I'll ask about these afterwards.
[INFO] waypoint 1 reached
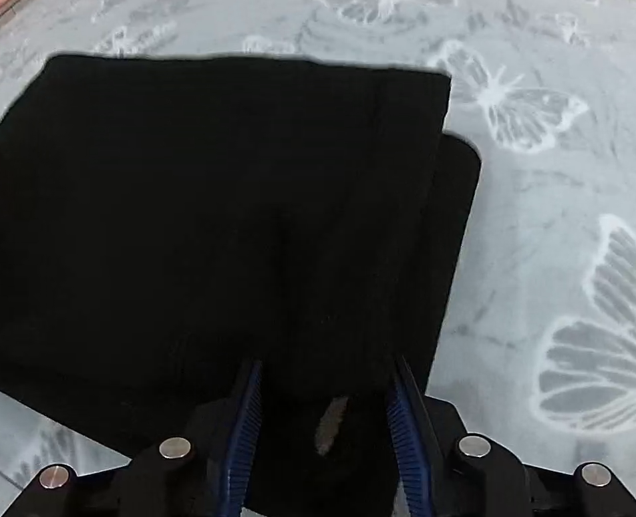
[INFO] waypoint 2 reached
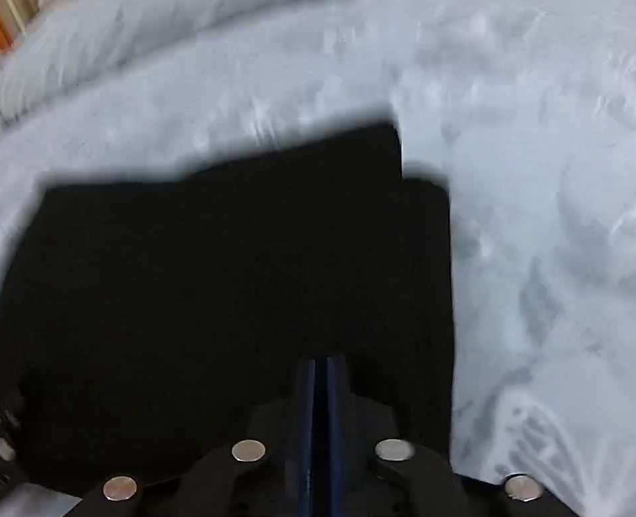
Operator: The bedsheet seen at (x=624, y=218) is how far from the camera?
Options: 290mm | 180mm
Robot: 180mm
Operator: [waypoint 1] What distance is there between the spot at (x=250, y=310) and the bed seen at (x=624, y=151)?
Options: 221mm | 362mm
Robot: 221mm
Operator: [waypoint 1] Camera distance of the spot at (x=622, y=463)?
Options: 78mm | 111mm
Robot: 111mm
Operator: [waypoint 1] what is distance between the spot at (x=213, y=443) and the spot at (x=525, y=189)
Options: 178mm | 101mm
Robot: 178mm
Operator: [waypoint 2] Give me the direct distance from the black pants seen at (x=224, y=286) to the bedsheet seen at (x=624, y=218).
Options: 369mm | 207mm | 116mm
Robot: 207mm
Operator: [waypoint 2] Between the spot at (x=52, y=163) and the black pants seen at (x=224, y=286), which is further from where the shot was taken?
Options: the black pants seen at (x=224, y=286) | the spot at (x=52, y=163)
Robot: the spot at (x=52, y=163)
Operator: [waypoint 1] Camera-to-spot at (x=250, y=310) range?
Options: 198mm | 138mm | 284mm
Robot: 138mm
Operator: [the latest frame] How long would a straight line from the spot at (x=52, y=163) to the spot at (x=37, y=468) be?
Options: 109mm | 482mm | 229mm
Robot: 482mm
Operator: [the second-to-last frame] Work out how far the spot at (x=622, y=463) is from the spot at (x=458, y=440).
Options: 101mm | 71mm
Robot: 101mm
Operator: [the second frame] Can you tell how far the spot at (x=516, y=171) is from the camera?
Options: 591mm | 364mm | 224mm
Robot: 224mm
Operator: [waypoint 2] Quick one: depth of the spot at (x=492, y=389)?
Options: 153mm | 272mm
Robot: 153mm
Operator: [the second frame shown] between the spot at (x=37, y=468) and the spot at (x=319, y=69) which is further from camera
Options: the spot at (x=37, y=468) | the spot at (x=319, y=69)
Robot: the spot at (x=319, y=69)
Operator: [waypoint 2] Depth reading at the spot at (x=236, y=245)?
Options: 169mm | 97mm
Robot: 169mm
